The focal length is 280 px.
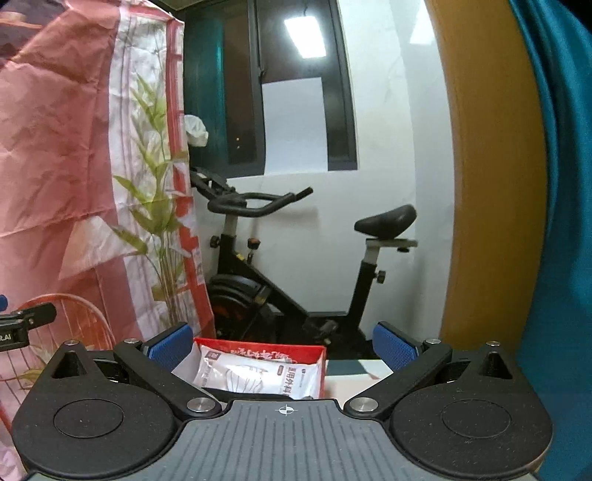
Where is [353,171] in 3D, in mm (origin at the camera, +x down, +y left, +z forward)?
(-393, -313, 1188)

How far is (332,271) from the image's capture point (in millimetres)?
1327

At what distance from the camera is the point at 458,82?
484mm

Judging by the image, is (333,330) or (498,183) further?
(333,330)

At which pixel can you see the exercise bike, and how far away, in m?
(279, 296), 1.138 m

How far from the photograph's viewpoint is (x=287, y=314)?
3.761 ft

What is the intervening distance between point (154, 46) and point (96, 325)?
2.928 feet

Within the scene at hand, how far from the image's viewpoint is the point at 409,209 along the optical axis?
86.3cm

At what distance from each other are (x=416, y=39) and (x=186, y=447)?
118.7cm

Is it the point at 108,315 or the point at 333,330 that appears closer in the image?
the point at 108,315

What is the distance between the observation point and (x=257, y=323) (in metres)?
1.160

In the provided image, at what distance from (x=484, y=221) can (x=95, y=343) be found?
103.5cm

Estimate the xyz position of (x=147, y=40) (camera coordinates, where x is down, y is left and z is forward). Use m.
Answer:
(-0.714, 0.452, 0.609)

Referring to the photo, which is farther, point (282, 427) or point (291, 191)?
point (291, 191)

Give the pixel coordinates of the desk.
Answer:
(352, 381)

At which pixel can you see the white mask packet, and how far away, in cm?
(255, 374), 52.0 cm

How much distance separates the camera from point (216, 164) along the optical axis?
4.965 ft

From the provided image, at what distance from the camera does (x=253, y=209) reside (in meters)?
0.836

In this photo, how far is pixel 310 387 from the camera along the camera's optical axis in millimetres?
504

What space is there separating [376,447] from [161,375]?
0.200 feet

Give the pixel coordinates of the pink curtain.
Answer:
(56, 148)
